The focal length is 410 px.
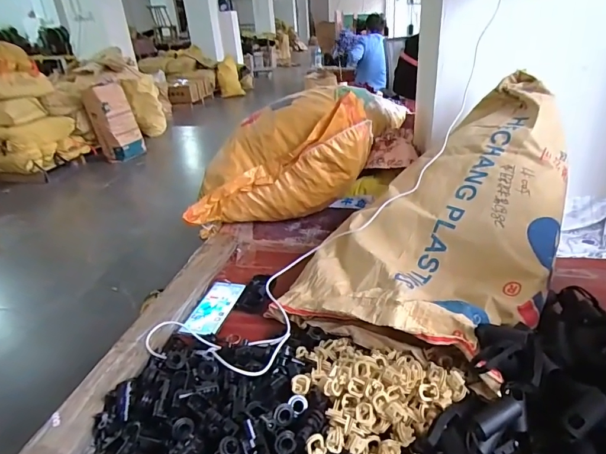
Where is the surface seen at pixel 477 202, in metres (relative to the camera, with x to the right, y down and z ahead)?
(0.326, -0.046, 0.744)

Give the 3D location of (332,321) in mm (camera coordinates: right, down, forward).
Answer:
(56, 174, 744)

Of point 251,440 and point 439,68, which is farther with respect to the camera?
point 439,68

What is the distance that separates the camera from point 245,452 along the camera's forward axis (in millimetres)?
485

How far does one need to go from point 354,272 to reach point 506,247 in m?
0.269

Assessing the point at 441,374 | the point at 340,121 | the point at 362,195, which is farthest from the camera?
the point at 362,195

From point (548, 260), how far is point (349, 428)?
1.452 feet

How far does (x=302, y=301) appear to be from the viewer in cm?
74.3

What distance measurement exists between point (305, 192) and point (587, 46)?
0.805m

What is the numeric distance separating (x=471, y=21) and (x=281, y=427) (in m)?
1.008

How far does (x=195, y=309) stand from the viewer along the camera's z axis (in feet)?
2.733

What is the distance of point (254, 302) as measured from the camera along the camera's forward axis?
84.8 centimetres

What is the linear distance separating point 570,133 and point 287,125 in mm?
781

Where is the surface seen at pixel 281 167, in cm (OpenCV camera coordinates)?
(-5.3, -15.0, 104.0)

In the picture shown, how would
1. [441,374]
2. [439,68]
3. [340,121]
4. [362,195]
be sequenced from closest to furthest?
[441,374] → [340,121] → [439,68] → [362,195]

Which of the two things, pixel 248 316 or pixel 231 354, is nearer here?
pixel 231 354

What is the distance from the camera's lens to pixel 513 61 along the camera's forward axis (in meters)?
1.042

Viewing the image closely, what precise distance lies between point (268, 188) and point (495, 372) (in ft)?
2.282

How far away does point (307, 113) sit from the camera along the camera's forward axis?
41.72 inches

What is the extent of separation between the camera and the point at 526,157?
0.759 meters

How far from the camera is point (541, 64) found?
3.398 feet

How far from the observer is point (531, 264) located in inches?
25.73
